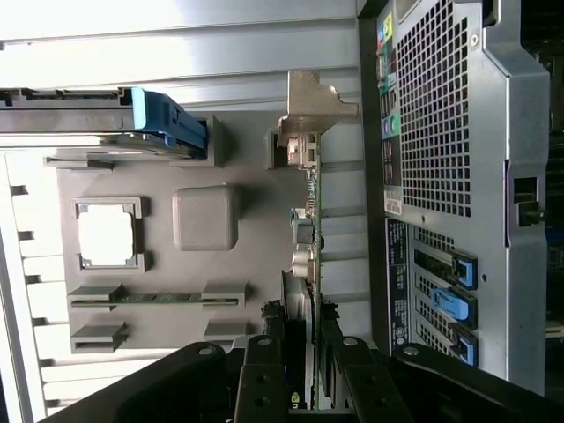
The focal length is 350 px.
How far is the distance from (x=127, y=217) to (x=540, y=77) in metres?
0.274

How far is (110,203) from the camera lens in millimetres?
282

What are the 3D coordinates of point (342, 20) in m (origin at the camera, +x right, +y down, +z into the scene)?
(0.051, -0.162, 0.286)

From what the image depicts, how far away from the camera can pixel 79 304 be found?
27.8 cm

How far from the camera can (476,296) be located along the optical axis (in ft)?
0.540

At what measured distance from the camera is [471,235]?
0.542 feet

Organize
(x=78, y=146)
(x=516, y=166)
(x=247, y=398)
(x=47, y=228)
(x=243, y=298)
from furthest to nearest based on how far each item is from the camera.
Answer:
(x=47, y=228) → (x=243, y=298) → (x=78, y=146) → (x=516, y=166) → (x=247, y=398)

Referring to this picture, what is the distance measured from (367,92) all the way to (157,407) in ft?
0.864

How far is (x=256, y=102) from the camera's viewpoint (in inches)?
11.58

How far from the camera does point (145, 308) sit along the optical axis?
0.306 m

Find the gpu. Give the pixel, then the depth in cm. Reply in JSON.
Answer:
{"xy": [310, 229], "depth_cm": 15.3}

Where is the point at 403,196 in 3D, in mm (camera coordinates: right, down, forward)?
(89, -14, 251)

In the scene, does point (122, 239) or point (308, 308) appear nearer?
point (308, 308)

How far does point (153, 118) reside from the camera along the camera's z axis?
14.0 centimetres

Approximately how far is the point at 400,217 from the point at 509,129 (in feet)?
0.421

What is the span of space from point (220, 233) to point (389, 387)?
0.100 meters

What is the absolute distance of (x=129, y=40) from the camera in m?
0.288
